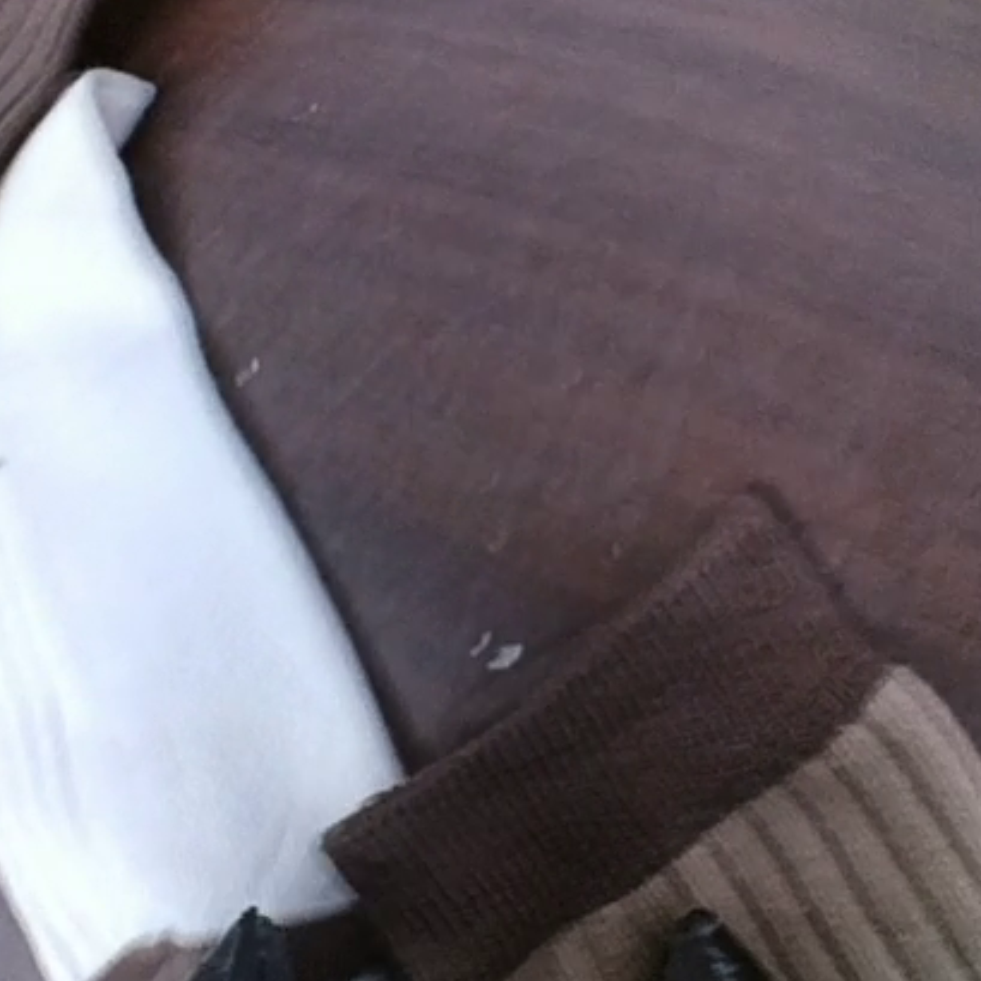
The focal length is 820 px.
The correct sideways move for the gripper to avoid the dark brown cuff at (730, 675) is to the left.
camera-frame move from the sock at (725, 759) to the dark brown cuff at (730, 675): 0cm right, 1cm up and 0cm forward
